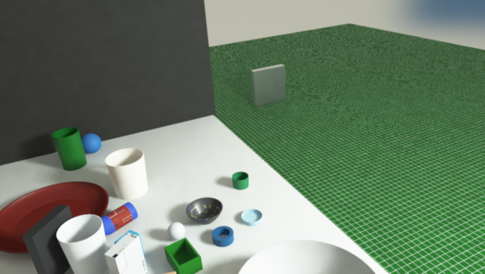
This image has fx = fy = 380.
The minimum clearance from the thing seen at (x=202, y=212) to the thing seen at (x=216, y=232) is 0.024 m.
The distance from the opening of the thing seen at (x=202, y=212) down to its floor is 0.028 m.
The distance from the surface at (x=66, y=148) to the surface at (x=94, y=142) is 0.109 m.
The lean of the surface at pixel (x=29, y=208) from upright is 73°.
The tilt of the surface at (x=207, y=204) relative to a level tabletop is 55°.
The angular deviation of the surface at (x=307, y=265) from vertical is 41°.
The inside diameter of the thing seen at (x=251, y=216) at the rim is 0.048 m.
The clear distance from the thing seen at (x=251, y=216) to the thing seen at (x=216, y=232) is 0.043 m.
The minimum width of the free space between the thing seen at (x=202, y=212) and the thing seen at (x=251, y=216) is 0.047 m.
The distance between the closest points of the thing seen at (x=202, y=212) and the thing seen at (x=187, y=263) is 0.063 m.
